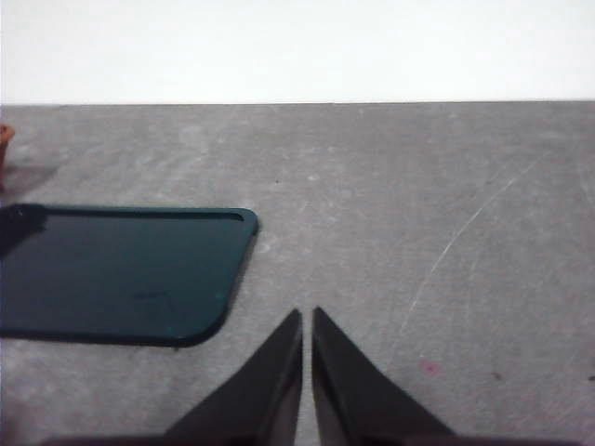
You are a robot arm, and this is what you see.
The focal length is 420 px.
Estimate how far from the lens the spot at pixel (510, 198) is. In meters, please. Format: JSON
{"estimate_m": 0.41}
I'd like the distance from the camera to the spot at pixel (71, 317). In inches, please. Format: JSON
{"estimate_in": 12}
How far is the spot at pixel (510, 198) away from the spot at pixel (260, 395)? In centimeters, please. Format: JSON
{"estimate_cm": 40}
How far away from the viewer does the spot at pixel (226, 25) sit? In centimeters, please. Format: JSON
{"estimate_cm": 64}
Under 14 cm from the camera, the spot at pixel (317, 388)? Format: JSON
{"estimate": true}
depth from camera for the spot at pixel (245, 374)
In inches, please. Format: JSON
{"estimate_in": 3}
